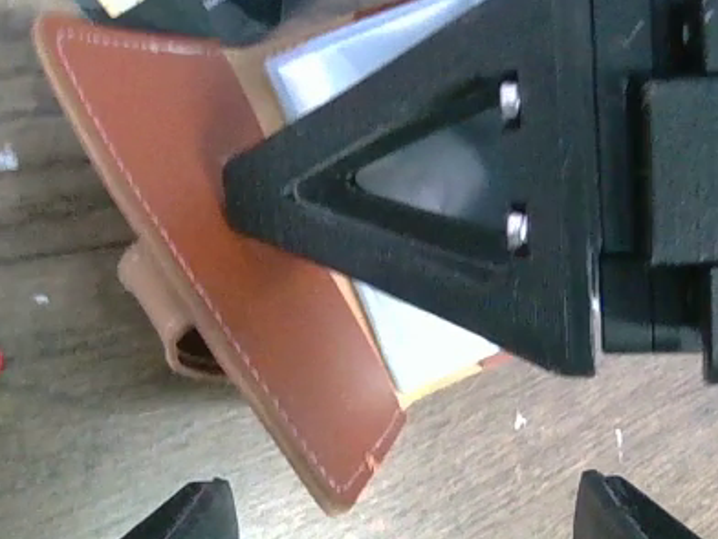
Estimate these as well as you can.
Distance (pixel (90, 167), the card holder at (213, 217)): 40mm.
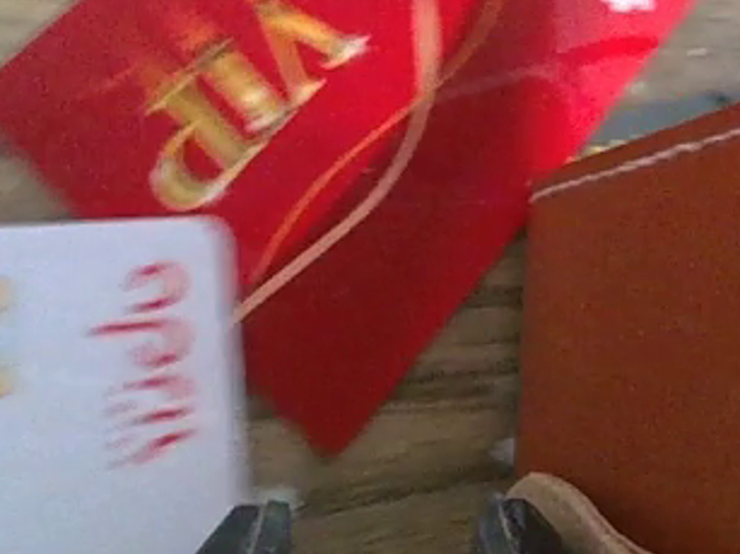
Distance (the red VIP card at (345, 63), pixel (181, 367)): 39mm.
